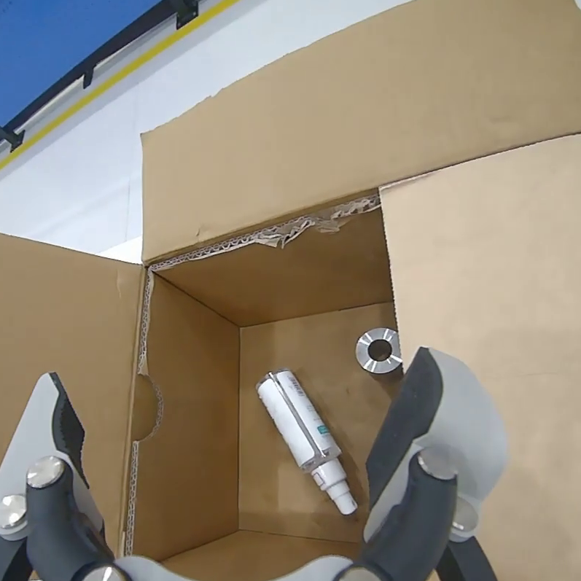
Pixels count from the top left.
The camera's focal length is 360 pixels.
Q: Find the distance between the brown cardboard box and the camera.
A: Around 0.162 m.
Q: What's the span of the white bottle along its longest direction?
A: It comes to about 0.137 m.
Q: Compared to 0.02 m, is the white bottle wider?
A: yes
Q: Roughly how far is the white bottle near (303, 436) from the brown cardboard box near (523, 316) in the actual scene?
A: I get 0.195 m.
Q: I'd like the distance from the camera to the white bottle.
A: I'd say 0.313 m.
